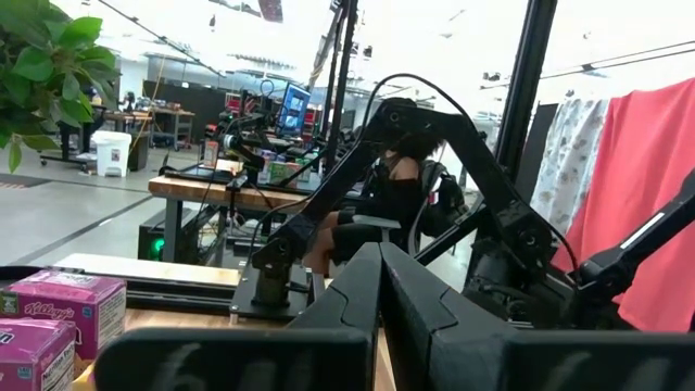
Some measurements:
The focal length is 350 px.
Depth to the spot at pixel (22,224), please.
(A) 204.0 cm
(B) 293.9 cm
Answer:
(B) 293.9 cm
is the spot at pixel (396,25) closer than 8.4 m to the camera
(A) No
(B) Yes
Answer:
(B) Yes
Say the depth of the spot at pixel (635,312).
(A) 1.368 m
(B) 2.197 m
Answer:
(B) 2.197 m
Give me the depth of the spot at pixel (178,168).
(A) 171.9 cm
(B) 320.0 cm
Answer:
(A) 171.9 cm
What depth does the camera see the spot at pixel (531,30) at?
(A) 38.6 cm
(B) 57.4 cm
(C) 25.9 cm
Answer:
(B) 57.4 cm
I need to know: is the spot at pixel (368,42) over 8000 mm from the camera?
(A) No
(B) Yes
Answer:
(A) No
